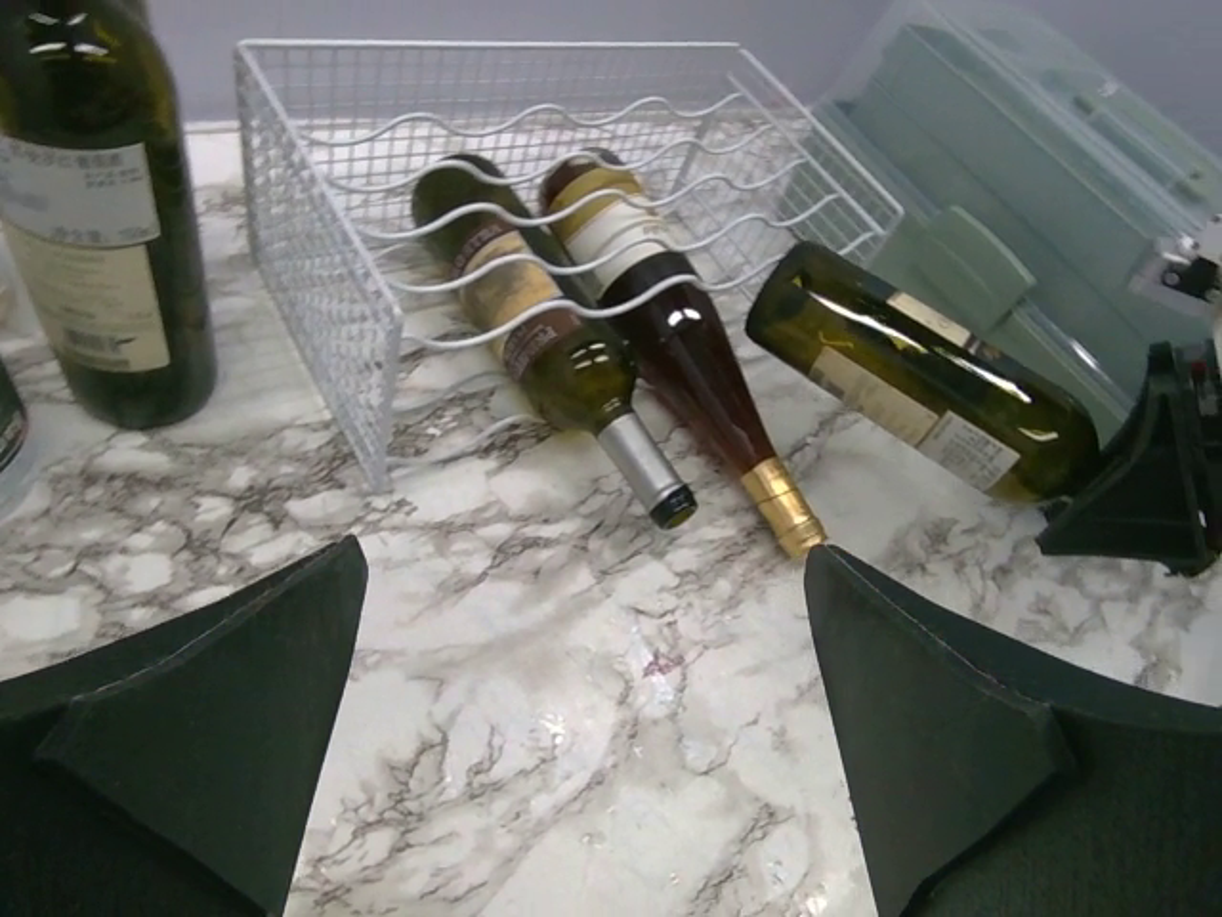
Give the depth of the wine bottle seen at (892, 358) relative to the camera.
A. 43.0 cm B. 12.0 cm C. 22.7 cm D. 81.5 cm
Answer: A. 43.0 cm
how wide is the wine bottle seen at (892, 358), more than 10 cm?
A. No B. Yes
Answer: A. No
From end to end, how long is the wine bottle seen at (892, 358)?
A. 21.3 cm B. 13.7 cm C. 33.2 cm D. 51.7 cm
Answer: A. 21.3 cm
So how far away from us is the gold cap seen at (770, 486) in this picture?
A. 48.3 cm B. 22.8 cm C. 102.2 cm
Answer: A. 48.3 cm
